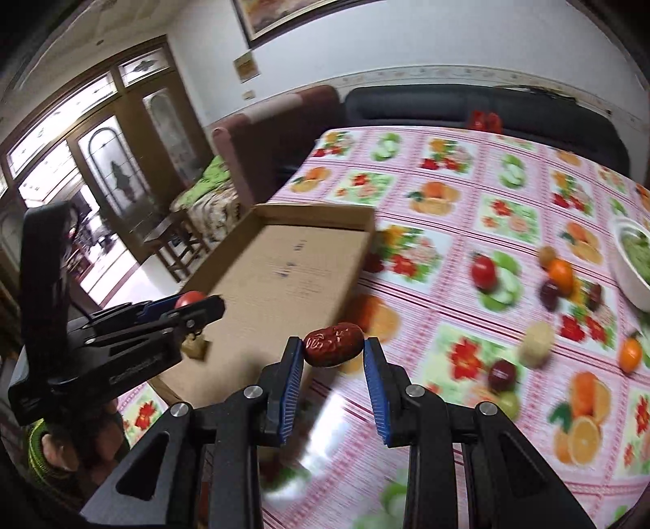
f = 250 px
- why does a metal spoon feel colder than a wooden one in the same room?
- metal conducts heat away from your hand faster than wood does.
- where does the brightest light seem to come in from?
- the glass doors and windows on the left
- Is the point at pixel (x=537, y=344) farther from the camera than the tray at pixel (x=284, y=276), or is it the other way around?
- The tray.
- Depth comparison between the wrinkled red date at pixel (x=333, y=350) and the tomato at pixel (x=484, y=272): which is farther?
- The tomato.
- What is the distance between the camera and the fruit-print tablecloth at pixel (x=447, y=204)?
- Roughly 32.5 cm.
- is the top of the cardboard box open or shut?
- open
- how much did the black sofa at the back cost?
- i can't tell its price from a photo.
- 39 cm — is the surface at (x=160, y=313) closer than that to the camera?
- Yes.
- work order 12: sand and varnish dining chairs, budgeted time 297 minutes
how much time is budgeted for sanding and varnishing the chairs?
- the budgeted time is 297 minutes.
